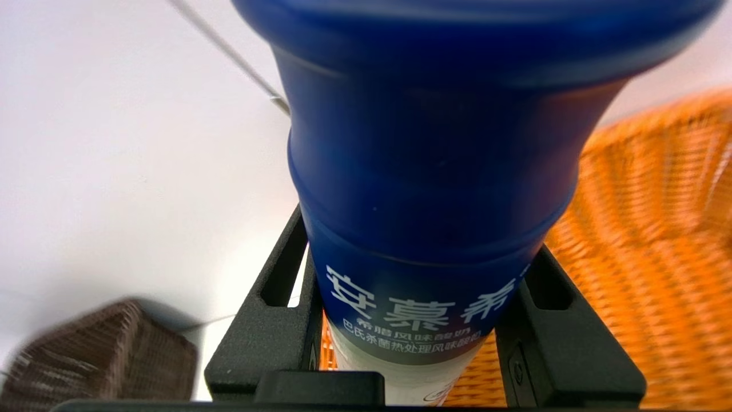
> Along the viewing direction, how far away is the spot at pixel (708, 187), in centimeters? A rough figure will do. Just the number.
22
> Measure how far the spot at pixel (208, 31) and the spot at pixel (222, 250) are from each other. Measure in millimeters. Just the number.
208
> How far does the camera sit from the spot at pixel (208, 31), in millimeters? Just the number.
171
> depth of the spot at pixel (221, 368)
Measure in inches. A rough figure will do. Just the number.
3
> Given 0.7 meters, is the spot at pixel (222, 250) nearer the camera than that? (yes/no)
yes
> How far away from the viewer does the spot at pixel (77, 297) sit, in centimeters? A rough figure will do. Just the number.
41
